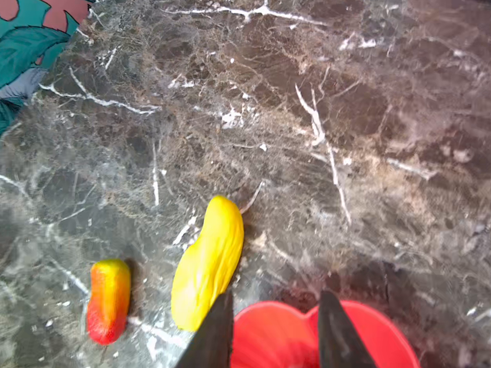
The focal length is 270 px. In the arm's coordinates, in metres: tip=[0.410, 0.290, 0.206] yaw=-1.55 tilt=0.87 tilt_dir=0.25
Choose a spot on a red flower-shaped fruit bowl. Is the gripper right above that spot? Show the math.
Red flower-shaped fruit bowl: pixel (274, 351)
Where the gripper would land: (324, 276)
Error right in the image ~ -0.049 m
Error up in the image ~ -0.060 m
Image right, in the arm's axes = (cos(yaw), sin(yaw)) = (cos(-1.55), sin(-1.55)) = (0.021, -1.000)
Image up, in the arm's axes = (-sin(yaw), cos(yaw)) = (1.000, 0.021)
Move = error right * image right + error up * image up = -0.049 * (0.021, -1.000) + (-0.060) * (1.000, 0.021) = (-0.061, 0.048) m
New position = tip + move = (0.410, 0.290) + (-0.061, 0.048) = (0.349, 0.338) m
Length of the move = sqrt((-0.061)**2 + 0.048**2) = 0.078 m
Lined up (within 0.02 m)? 0.078 >= 0.02, so no
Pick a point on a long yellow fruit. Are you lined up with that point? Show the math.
Long yellow fruit: pixel (209, 261)
Where the gripper would land: (324, 276)
Error right in the image ~ -0.110 m
Error up in the image ~ 0.013 m
Image right, in the arm's axes = (cos(yaw), sin(yaw)) = (cos(-1.55), sin(-1.55)) = (0.021, -1.000)
Image up, in the arm's axes = (-sin(yaw), cos(yaw)) = (1.000, 0.021)
Move = error right * image right + error up * image up = -0.110 * (0.021, -1.000) + 0.013 * (1.000, 0.021) = (0.011, 0.110) m
New position = tip + move = (0.410, 0.290) + (0.011, 0.110) = (0.421, 0.400) m
Length of the move = sqrt(0.011**2 + 0.110**2) = 0.111 m
Lined up (within 0.02 m)? 0.111 >= 0.02, so no
